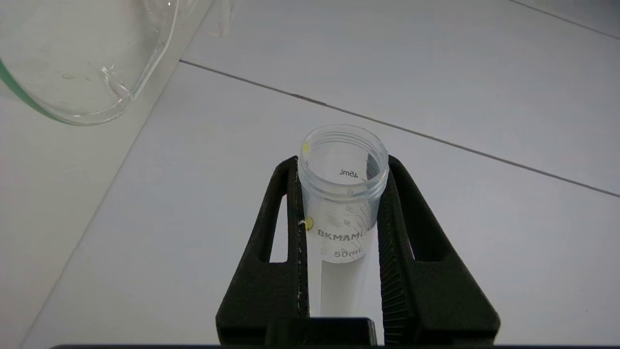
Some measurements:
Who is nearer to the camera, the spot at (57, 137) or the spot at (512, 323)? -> the spot at (57, 137)
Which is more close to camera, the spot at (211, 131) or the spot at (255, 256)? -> the spot at (255, 256)
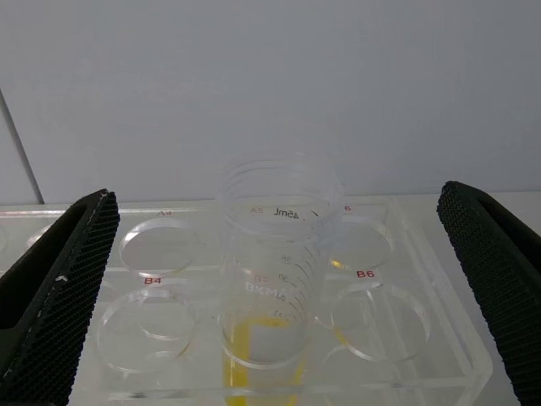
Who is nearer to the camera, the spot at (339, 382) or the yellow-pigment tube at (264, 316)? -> the yellow-pigment tube at (264, 316)
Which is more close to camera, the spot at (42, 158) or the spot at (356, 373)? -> the spot at (356, 373)
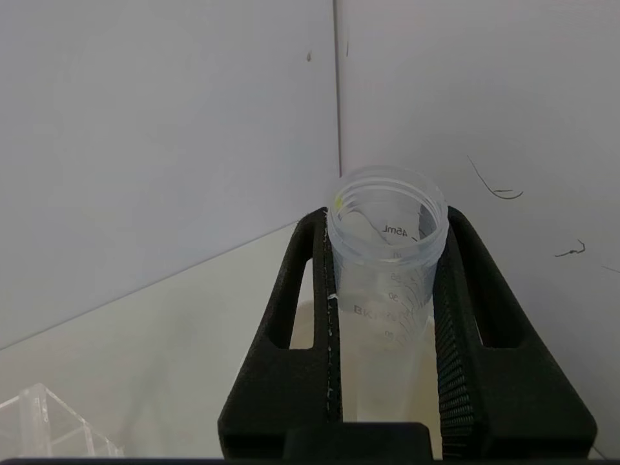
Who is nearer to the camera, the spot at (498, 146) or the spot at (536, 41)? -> the spot at (536, 41)
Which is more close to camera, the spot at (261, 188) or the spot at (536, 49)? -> the spot at (536, 49)
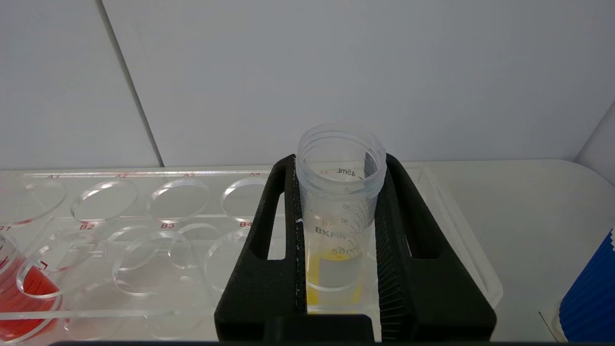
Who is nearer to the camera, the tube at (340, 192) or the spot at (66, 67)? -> the tube at (340, 192)
